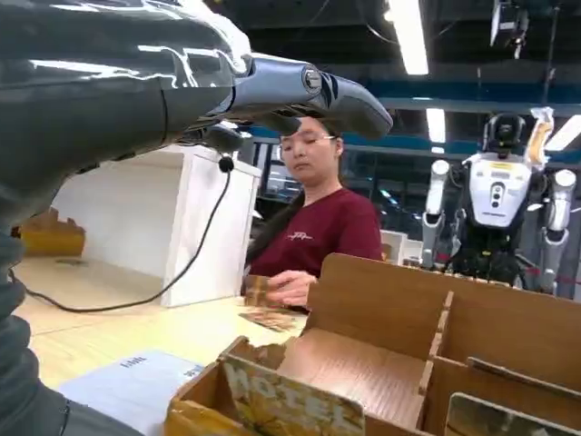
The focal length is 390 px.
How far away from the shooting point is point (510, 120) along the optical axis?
6.441 ft

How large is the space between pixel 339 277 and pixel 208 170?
37.1cm

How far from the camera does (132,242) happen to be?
829 millimetres

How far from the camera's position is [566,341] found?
23.2 cm

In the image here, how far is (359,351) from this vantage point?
27.2 cm

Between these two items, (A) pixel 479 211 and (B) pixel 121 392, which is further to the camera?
(A) pixel 479 211

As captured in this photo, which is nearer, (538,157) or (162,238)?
(162,238)

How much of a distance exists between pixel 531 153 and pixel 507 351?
1.879 m

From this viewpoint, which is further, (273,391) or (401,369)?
(401,369)

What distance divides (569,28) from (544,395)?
12.094 feet

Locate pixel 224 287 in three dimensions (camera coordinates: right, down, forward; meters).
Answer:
(-0.118, 0.124, 0.694)

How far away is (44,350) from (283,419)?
1.004 feet

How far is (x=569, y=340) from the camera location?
0.232 metres

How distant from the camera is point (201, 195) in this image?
599 millimetres

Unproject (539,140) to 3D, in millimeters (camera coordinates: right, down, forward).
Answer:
(1152, -359, 1784)

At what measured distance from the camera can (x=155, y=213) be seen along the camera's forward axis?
2.643 ft

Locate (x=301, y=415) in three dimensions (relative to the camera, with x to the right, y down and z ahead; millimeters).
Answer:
(4, 71, 138)

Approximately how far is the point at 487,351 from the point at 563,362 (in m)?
0.041

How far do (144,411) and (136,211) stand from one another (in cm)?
65.4

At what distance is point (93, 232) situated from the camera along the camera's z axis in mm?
877

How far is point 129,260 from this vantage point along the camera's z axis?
0.830 meters

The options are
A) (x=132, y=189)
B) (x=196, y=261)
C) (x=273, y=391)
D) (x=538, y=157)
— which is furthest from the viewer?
(x=538, y=157)

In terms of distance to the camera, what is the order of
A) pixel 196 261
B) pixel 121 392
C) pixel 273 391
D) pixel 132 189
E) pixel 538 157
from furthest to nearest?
1. pixel 538 157
2. pixel 132 189
3. pixel 196 261
4. pixel 121 392
5. pixel 273 391
